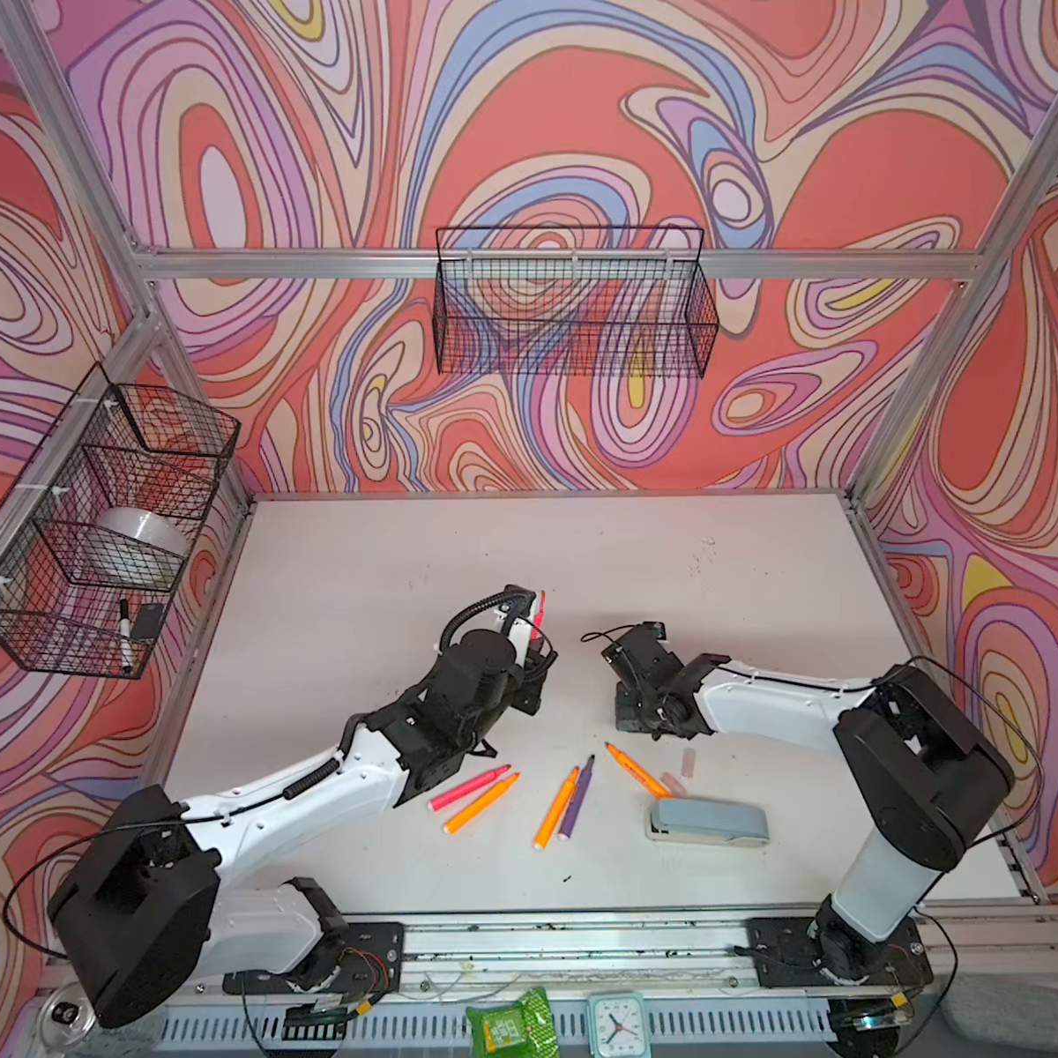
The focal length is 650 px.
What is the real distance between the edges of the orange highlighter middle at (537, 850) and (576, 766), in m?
0.120
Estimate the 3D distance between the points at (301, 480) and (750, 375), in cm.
84.2
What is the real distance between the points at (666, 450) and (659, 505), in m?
0.104
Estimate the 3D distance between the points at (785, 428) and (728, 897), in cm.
79.5
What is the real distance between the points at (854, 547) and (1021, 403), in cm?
36.2
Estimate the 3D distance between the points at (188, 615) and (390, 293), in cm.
62.3
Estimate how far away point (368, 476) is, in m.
1.237
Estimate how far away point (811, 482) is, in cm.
129.8
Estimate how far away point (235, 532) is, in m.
1.229
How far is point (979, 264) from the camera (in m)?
0.930
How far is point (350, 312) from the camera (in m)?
1.001
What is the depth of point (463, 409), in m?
1.145
